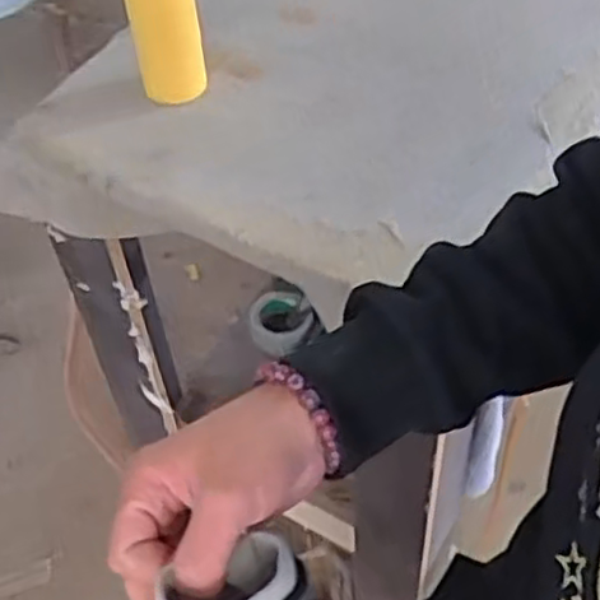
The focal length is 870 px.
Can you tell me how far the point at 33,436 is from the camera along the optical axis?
67.65 inches

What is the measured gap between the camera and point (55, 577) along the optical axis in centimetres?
155.3

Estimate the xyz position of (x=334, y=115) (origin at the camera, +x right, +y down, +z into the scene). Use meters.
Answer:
(0.036, -0.195, 0.921)

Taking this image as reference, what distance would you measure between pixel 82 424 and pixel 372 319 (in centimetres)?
137.9

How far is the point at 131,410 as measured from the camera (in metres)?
1.222

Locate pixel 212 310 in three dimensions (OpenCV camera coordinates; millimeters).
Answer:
(-217, 25, 2137)

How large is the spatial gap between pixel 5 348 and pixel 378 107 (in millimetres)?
1240

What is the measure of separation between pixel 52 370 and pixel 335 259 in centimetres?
126.4

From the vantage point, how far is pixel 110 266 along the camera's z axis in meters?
0.990

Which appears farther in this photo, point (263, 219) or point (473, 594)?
point (263, 219)

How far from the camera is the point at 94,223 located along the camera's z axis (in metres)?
0.912

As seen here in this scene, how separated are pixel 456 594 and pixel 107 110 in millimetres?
589

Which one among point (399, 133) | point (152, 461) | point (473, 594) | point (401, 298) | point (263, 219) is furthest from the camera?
point (399, 133)

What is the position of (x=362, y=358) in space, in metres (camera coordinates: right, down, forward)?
(0.032, 0.030, 0.442)

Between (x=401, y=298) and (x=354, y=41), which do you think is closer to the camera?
(x=401, y=298)

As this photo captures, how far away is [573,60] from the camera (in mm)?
916

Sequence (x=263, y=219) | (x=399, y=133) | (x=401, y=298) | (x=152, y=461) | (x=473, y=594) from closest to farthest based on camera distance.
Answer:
(x=152, y=461) → (x=401, y=298) → (x=473, y=594) → (x=263, y=219) → (x=399, y=133)

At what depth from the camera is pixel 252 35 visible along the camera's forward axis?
3.248ft

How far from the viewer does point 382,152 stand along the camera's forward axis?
34.35 inches

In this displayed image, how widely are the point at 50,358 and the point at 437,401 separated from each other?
1.561 metres

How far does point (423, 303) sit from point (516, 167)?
0.420 metres

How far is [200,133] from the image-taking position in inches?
34.83

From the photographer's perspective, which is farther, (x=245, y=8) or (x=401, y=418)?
(x=245, y=8)
